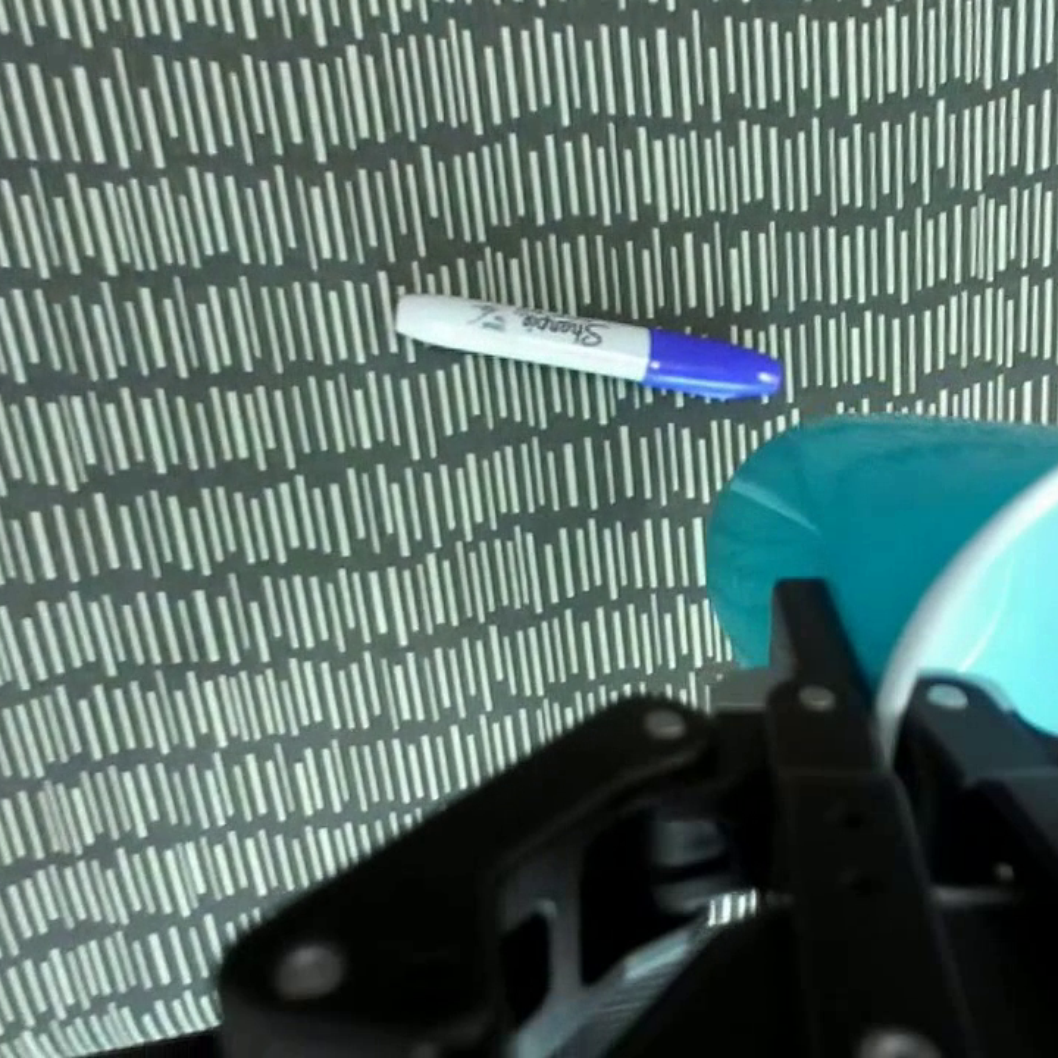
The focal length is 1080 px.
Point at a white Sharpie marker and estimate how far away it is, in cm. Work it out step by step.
Pixel: (675, 362)
Opposite edges: (397, 308), (779, 382)
Size in pixels = √((779 − 397)² + (382 − 308)²) = 389 px
True size ≈ 13.6 cm
Distance from the camera = focal length × true size ÷ size in pixels = 1080 × 13.6 ÷ 389 = 37.8 cm
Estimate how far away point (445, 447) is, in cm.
38.1
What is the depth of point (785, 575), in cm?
18.6
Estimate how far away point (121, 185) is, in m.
0.33
